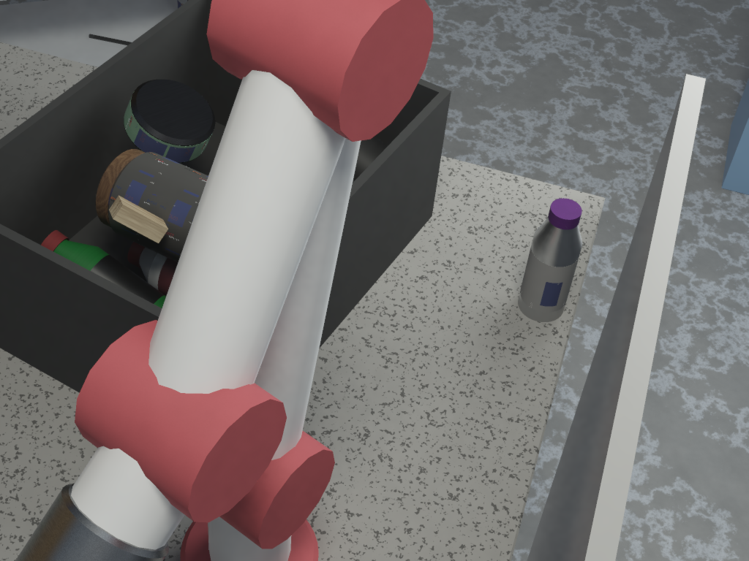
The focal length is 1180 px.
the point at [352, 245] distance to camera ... 1107 millimetres
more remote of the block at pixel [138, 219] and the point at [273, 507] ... the block at pixel [138, 219]
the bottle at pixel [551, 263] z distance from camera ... 1136 millimetres
